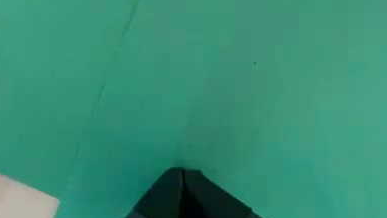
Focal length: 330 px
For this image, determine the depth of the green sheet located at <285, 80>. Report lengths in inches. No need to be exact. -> 5 inches
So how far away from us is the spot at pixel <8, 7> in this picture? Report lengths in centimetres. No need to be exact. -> 9 centimetres
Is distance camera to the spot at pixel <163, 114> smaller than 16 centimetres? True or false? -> true
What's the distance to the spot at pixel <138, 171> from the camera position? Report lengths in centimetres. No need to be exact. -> 11 centimetres
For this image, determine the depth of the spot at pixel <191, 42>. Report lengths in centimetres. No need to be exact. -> 11 centimetres
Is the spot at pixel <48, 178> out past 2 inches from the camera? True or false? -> true
